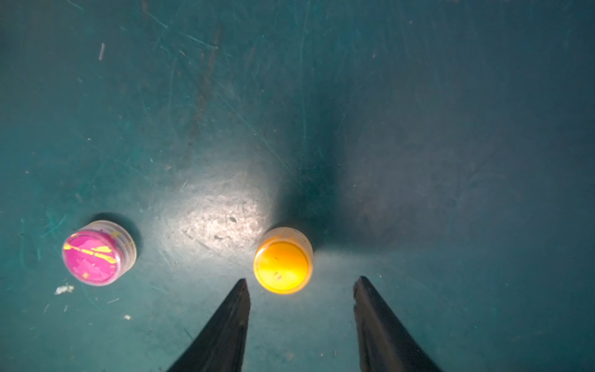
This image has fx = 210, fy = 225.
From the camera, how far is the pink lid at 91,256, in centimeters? 12
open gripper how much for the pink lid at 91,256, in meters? 0.03
